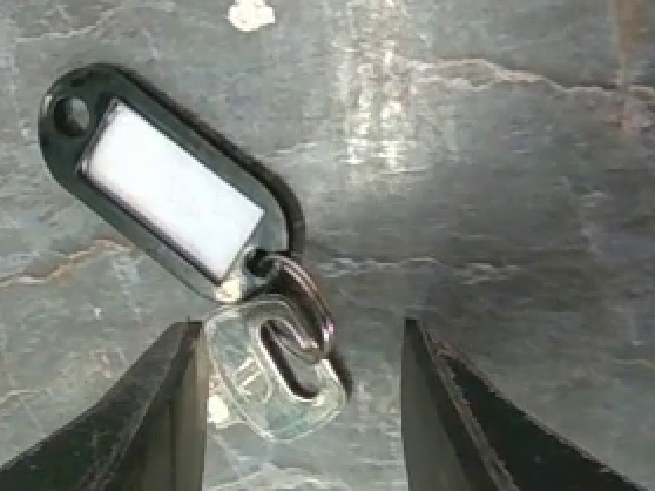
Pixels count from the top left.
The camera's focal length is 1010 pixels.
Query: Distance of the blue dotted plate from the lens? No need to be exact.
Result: I'd need a view that shows the blue dotted plate, and this one doesn't.
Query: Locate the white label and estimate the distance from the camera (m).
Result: column 170, row 189, 0.16 metres
